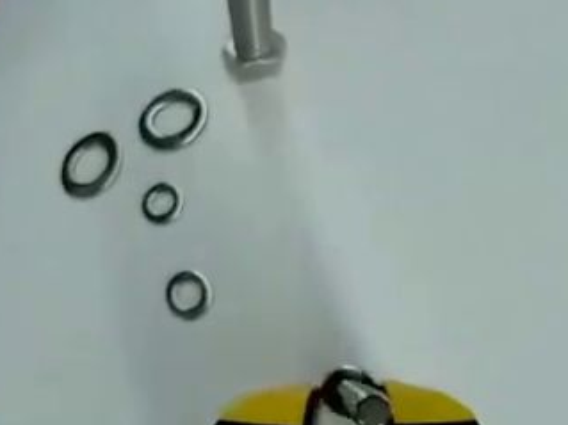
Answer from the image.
The depth offset of the point at (x=510, y=205) relative to the point at (x=499, y=367) is 2.7 cm.
Comparing how far the point at (x=198, y=258) and the point at (x=275, y=100) are from the camera, the farther is the point at (x=275, y=100).
From the camera's viewpoint, the closer of the point at (x=413, y=180) and the point at (x=349, y=422) is the point at (x=349, y=422).
